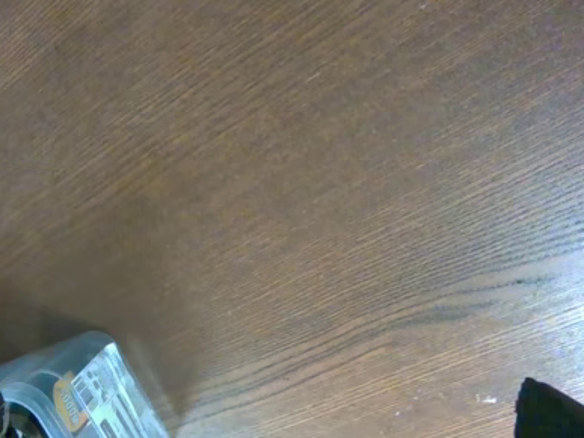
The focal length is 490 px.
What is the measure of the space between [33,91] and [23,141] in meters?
0.035

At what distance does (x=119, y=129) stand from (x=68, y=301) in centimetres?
13.5

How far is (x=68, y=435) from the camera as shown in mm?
264

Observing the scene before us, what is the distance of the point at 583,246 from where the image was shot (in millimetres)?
288

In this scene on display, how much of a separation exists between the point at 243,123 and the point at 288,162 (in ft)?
0.118

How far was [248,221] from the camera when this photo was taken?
0.310 meters

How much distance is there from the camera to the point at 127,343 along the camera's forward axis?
345 millimetres

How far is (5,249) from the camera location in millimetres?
341

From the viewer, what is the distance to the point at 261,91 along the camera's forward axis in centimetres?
29.0

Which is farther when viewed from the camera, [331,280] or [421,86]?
[331,280]

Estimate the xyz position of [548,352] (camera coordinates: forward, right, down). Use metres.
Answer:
(0.305, 0.153, 0.080)

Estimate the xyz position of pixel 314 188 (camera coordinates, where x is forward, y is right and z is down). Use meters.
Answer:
(0.300, 0.013, -0.018)

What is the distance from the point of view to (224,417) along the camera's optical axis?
349 millimetres

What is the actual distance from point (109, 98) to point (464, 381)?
0.942 ft

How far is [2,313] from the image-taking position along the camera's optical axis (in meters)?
0.355

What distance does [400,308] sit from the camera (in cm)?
31.1

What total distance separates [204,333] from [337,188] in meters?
0.136

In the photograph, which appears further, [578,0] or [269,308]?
[269,308]

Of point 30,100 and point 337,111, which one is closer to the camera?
point 337,111

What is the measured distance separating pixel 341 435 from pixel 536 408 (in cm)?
28.0

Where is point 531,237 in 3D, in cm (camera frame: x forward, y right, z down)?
(29.1, 13.5, 1.1)
